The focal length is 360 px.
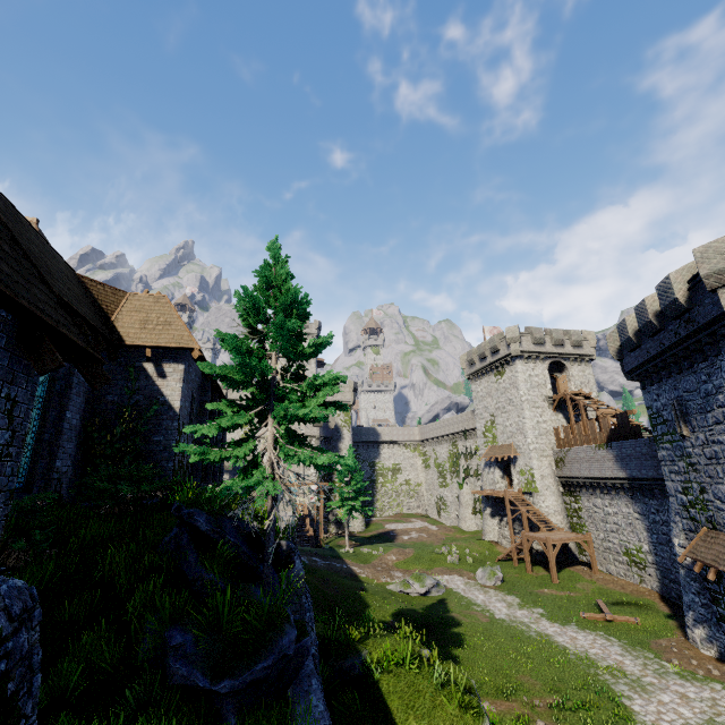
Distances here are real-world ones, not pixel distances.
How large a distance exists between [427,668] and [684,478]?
56.9 feet

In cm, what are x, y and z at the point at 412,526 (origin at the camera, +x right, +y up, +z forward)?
(761, -2472, 5475)

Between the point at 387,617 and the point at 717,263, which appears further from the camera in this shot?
the point at 387,617

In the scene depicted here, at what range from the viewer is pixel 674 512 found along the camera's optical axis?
20.0 metres

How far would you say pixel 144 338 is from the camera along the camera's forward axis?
14.5 m

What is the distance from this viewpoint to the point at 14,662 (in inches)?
175

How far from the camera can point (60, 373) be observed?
11406mm

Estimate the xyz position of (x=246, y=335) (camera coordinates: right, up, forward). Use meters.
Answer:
(-3.68, 0.84, 11.48)

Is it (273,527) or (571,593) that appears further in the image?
(571,593)

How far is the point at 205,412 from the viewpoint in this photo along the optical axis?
59.0 ft

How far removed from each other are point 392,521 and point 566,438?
108 ft

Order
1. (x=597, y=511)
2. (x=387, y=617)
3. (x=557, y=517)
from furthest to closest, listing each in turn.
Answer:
(x=557, y=517), (x=597, y=511), (x=387, y=617)

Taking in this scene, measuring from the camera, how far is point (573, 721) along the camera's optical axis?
1318cm

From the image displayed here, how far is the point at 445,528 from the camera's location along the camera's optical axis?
51.7 meters

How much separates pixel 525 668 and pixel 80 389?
21.8 metres

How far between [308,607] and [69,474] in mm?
8773

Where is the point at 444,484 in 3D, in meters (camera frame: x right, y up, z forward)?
(13.61, -20.19, 60.09)

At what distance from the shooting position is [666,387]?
19375mm

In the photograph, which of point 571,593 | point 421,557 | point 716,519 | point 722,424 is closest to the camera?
point 722,424

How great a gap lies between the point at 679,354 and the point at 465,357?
31.4 meters

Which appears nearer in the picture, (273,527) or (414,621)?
(273,527)

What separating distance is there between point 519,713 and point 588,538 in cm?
1991

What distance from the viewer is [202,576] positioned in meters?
7.92
